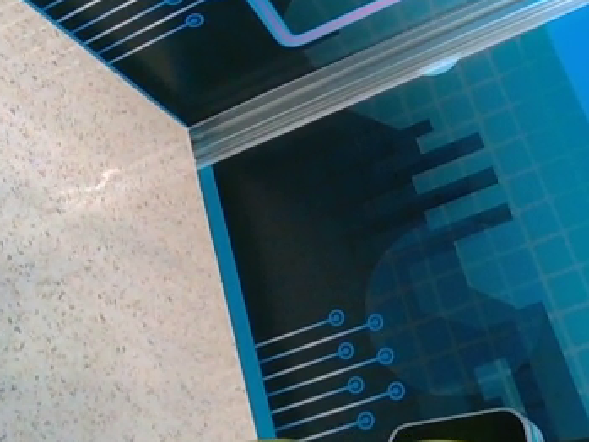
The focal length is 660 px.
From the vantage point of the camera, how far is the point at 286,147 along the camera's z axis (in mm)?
798

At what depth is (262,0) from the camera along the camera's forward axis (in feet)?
2.13

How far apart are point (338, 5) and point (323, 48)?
0.210 feet

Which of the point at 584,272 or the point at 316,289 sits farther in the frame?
the point at 316,289

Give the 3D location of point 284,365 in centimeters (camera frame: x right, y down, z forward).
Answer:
(-1.0, 15.8, 71.8)

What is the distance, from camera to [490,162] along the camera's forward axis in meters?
0.69

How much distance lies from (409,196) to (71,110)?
0.36m

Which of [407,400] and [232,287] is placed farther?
[232,287]

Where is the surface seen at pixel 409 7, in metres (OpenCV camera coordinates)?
(0.124, -0.230, 0.704)

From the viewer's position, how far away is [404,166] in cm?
73.2

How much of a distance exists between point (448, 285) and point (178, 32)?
1.225 feet

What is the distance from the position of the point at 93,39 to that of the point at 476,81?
40.3cm

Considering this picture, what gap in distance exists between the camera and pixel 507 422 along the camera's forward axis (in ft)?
0.60

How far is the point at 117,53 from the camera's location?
0.67 meters

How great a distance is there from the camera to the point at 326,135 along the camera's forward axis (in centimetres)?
78.1

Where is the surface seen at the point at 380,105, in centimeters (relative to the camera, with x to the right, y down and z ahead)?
(10.1, -13.4, 76.3)

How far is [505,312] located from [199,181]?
0.37 m

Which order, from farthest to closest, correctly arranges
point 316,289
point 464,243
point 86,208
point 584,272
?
point 316,289 → point 464,243 → point 584,272 → point 86,208

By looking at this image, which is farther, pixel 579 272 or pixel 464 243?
pixel 464 243

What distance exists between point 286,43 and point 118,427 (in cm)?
43.9

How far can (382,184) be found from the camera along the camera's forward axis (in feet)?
2.42

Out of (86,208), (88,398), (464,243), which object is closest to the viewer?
(88,398)

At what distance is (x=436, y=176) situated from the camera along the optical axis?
715 millimetres
